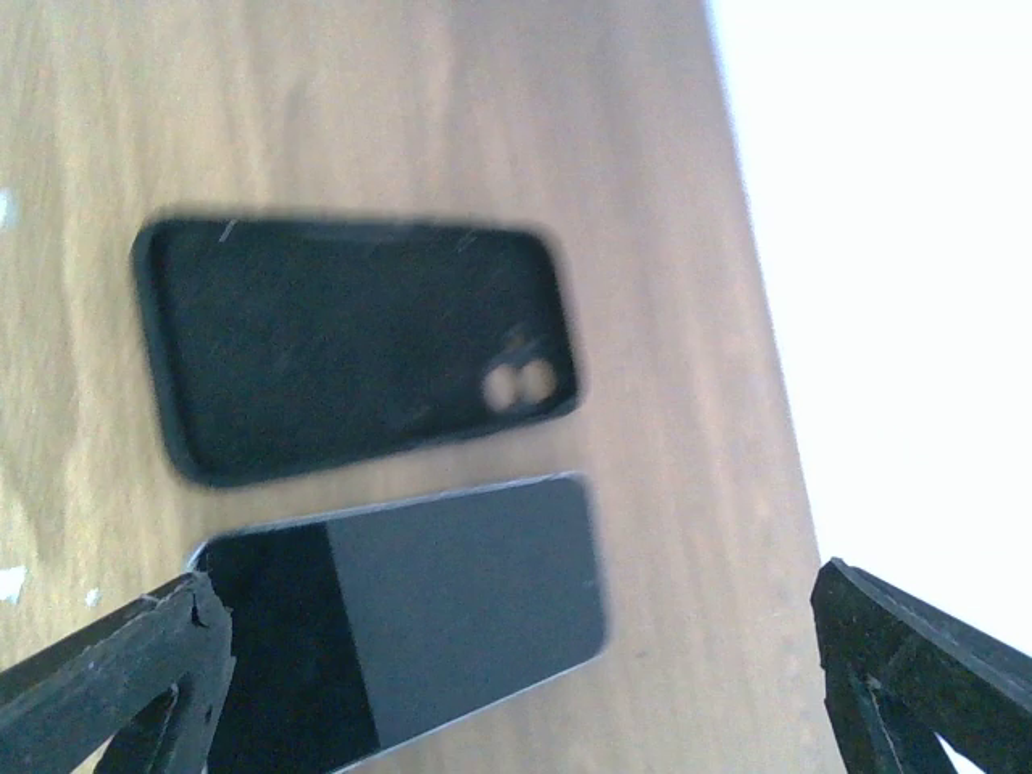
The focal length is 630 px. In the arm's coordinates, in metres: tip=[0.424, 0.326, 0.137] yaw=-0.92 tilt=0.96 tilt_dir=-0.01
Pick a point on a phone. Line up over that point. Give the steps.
Phone: pixel (392, 620)
Going straight down, the gripper lands at: (271, 580)
Offset right in the picture ≈ 0.038 m
Offset up in the picture ≈ -0.013 m
Picture right, in the arm's axes = (cos(yaw), sin(yaw)) = (cos(-0.92), sin(-0.92)) = (0.606, -0.796)
Picture up, in the arm's axes = (-sin(yaw), cos(yaw)) = (0.796, 0.606)
Move = offset right * picture right + offset up * picture up = 0.038 * (0.606, -0.796) + (-0.013) * (0.796, 0.606) = (0.013, -0.038) m
Goal = tip + move = (0.424, 0.326) + (0.013, -0.038) = (0.437, 0.288) m
Length of the move = sqrt(0.013^2 + (-0.038)^2) = 0.040 m
Lined up before the move (within 0.02 m)? 0.040 >= 0.02, so no
